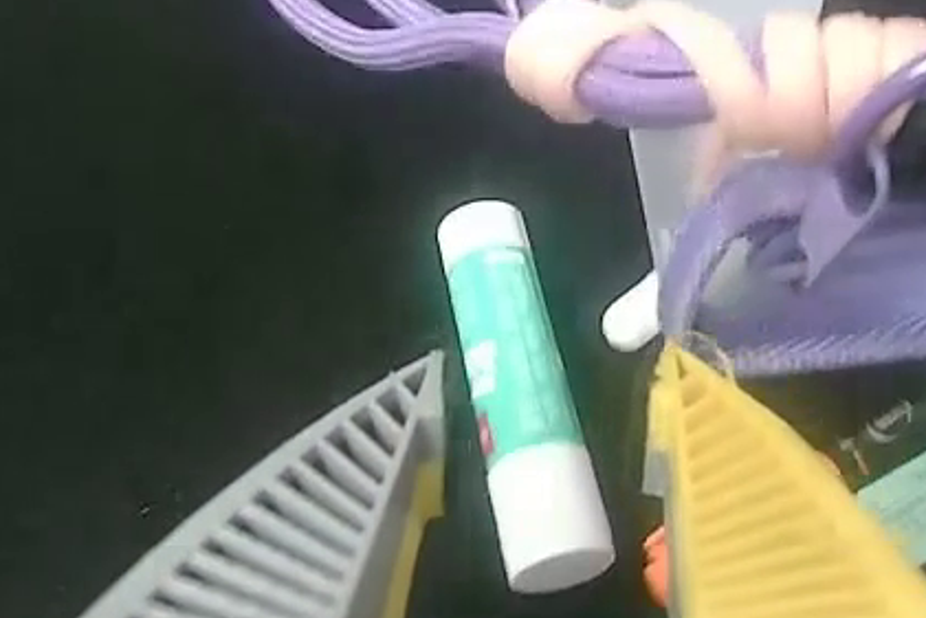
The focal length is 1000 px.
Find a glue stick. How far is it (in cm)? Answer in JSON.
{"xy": [544, 493], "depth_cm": 18.7}
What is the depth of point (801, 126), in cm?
11.2
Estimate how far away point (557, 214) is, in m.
0.251
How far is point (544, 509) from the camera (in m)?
0.185
